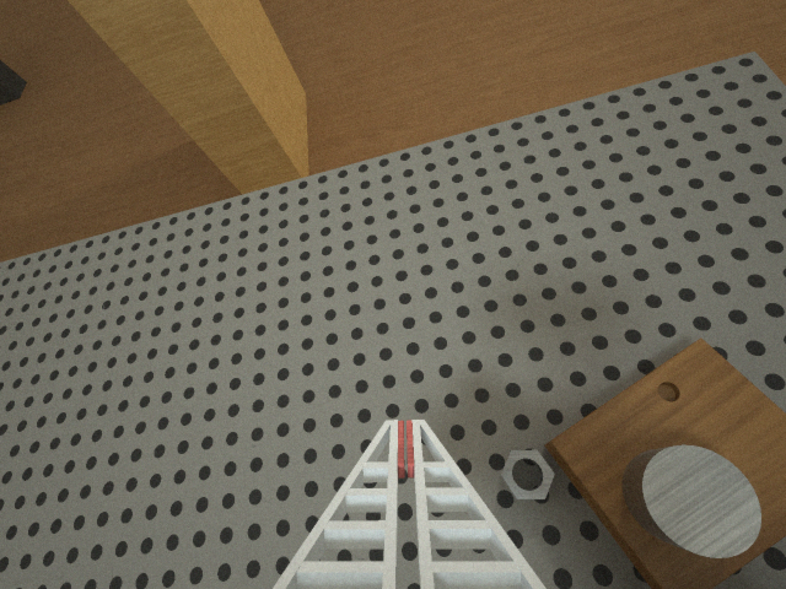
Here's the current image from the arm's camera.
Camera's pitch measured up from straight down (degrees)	28
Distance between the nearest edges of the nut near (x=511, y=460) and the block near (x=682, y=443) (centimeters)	0.7
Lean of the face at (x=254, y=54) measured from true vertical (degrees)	0
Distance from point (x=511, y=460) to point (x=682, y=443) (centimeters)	8.6
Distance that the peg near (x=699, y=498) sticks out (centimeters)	3.1
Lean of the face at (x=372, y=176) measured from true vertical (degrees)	90
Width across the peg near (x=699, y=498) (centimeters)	4.2
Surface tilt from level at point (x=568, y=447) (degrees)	0
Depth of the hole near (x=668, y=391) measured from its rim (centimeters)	0.6
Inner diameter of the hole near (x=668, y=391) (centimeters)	1.0
